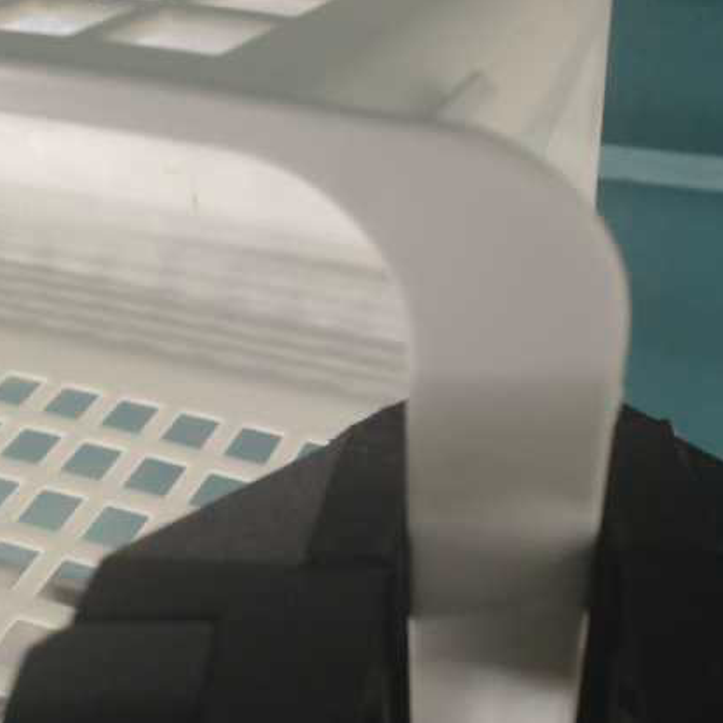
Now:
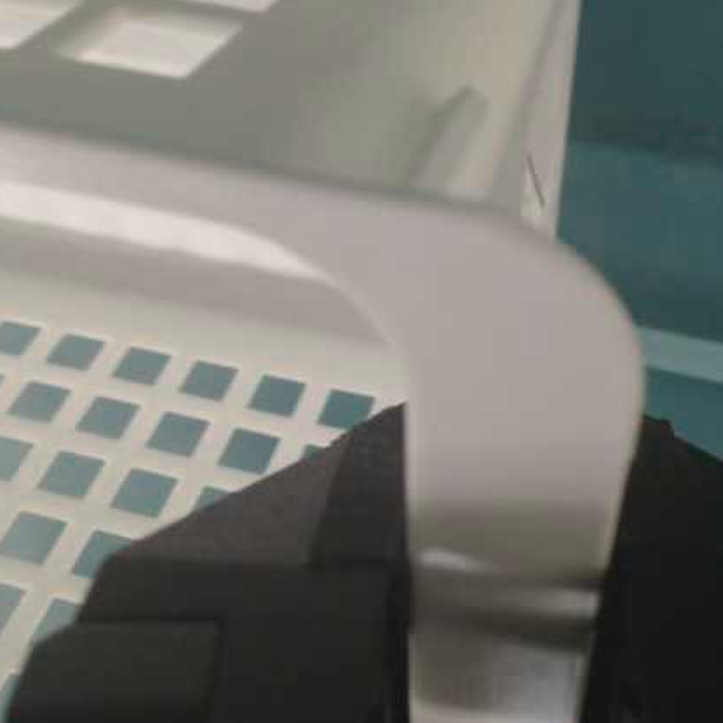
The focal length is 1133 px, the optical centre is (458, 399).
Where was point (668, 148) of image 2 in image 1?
[721, 2]
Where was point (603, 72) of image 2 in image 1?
out of view
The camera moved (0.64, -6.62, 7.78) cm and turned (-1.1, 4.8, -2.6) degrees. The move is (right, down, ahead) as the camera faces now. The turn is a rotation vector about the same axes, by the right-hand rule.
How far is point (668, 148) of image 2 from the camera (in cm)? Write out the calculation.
Match in image 1: (721, 2)
Lens distortion: small
With the camera's turn undone = (721, 2) rotated by (1.1, -4.8, 2.6) degrees = (642, -6)
Disparity in y = -6 - 148 = -154 px
Pixels from centre = -6 - 399 = -405 px
Depth = (focal length * move down - pixels from centre * move ahead) / disparity = (1133 * (-6.62) - (-405) * 7.78) / (-154) = (-7500.46 - (-3150.9)) / (-154) = -4349.56 / (-154) = 28.2 cm
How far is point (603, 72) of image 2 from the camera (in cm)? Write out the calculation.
Match in image 1: out of view, so can't triangulate
Depth ≈ 27.6 cm
